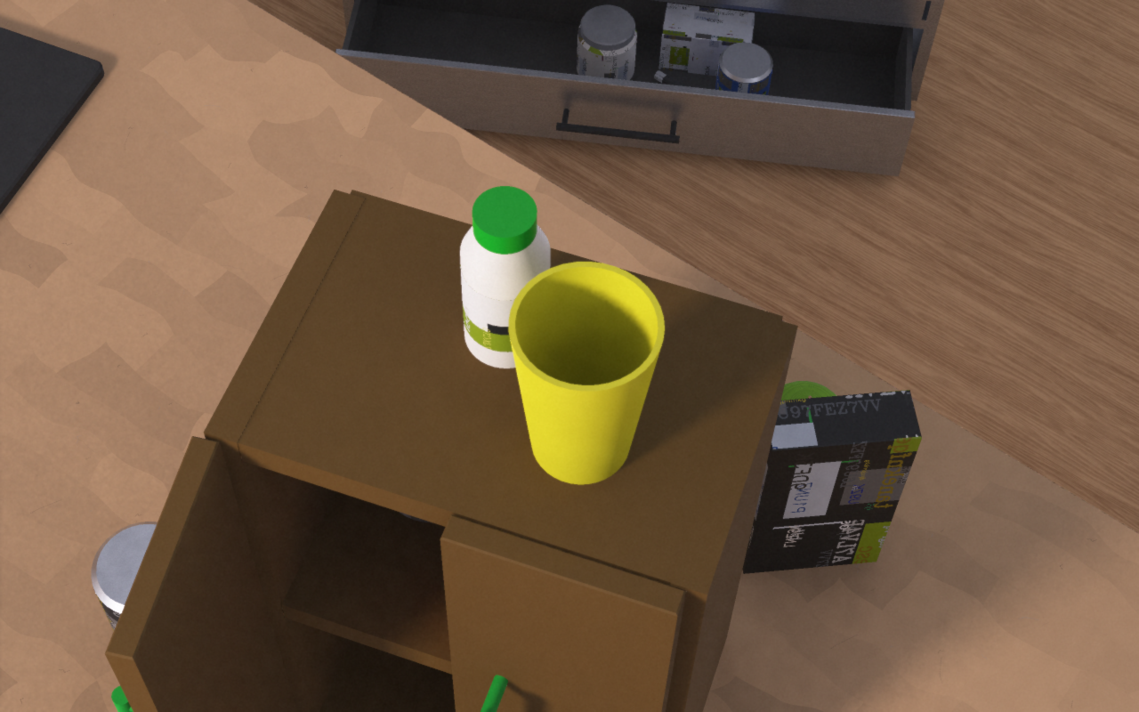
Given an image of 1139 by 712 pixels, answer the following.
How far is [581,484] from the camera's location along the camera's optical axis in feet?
2.814

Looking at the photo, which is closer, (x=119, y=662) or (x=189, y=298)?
(x=119, y=662)

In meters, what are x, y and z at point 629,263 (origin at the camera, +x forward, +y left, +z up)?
(1.407, -0.047, 0.073)

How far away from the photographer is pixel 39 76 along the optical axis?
1.485m

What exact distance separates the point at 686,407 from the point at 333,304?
188 millimetres

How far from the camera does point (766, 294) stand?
7.814ft

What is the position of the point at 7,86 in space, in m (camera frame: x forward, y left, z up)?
(1.478, 0.466, 0.223)

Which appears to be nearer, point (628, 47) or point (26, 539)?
point (26, 539)

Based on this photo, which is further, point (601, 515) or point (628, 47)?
point (628, 47)

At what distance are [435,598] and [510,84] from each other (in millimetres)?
1477

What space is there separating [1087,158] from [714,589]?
5.970 ft

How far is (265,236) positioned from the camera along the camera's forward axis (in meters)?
1.415

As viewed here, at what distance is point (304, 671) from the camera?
1115 millimetres

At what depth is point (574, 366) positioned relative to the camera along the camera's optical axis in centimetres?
85.8

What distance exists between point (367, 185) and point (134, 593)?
671mm

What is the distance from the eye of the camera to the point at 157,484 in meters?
1.292

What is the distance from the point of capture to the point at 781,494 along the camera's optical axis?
1165 mm

